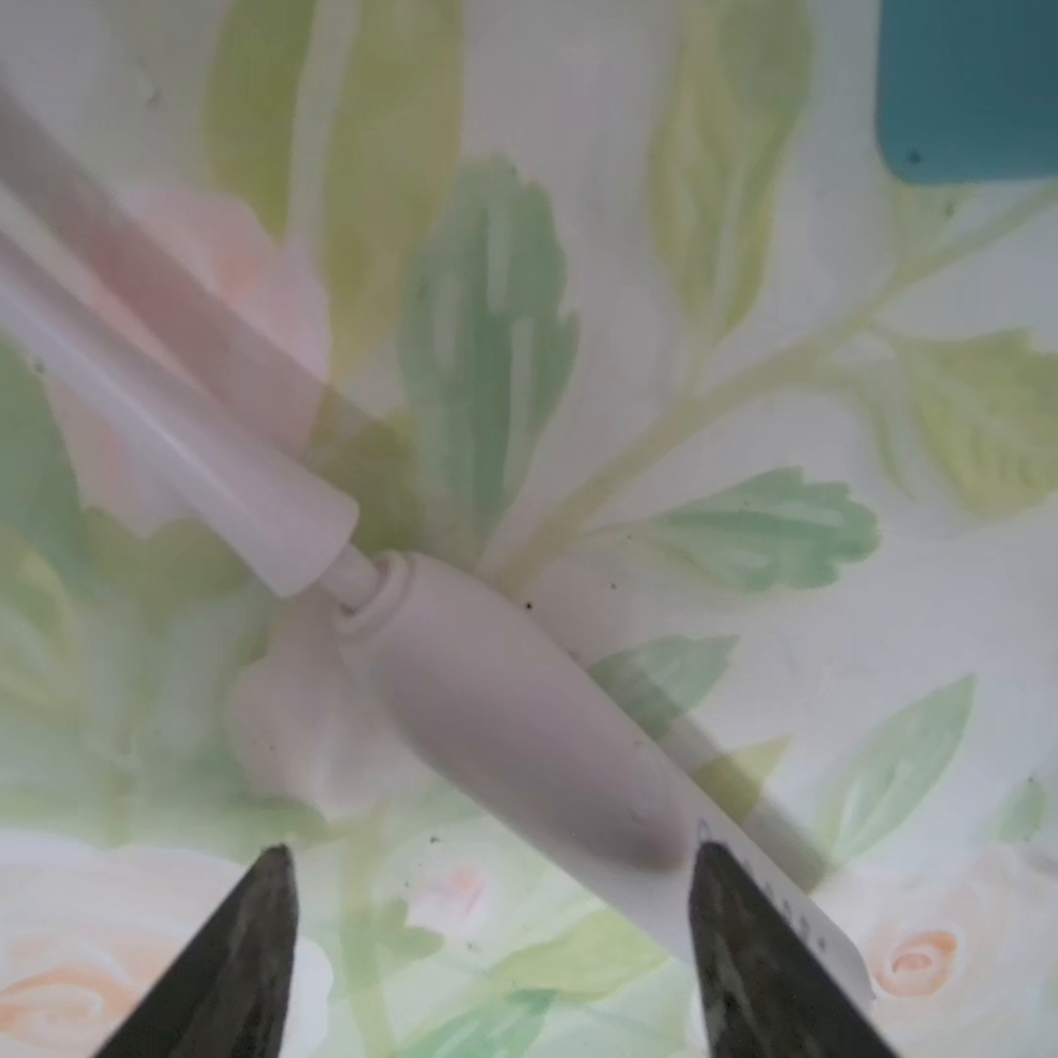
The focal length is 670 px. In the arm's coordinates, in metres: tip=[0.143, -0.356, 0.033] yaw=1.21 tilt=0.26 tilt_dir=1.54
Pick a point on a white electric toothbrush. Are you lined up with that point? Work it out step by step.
White electric toothbrush: pixel (498, 721)
Going straight down, the gripper lands at: (471, 775)
Error right in the image ≈ 0.000 m
Error up in the image ≈ 0.027 m
Image right, in the arm's axes = (cos(yaw), sin(yaw)) = (cos(1.21), sin(1.21)) = (0.353, 0.936)
Image up, in the arm's axes = (-sin(yaw), cos(yaw)) = (-0.936, 0.353)
Move = error right × image right + error up × image up = 0.000 × (0.353, 0.936) + 0.027 × (-0.936, 0.353) = (-0.025, 0.010) m
Goal = tip + move = (0.143, -0.356) + (-0.025, 0.010) = (0.118, -0.346) m
Length of the move = √((-0.025)² + 0.010²) = 0.027 m
Lined up (within 0.02 m)? 0.027 ≥ 0.02, so no
